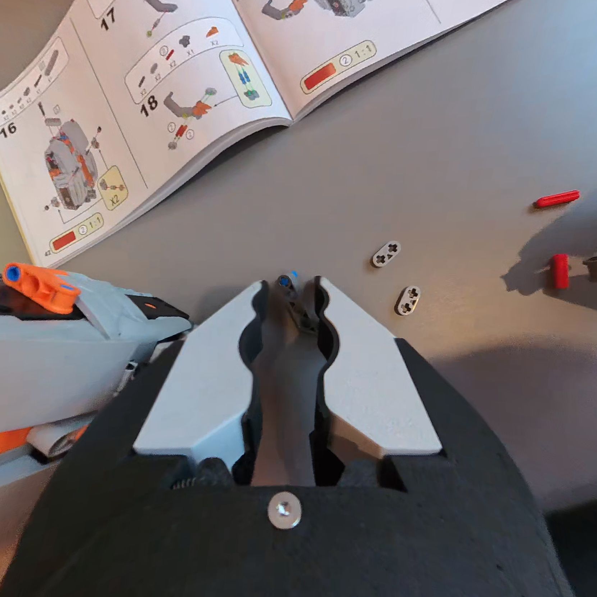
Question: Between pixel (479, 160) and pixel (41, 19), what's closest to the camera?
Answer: pixel (479, 160)

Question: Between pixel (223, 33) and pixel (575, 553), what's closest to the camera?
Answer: pixel (575, 553)

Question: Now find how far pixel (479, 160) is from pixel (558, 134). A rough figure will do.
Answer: about 4 cm

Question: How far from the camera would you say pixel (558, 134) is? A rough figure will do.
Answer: about 14 cm

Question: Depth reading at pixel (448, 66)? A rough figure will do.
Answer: about 15 cm

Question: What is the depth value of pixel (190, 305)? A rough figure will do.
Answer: about 17 cm

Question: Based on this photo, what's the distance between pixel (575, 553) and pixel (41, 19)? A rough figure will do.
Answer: about 41 cm

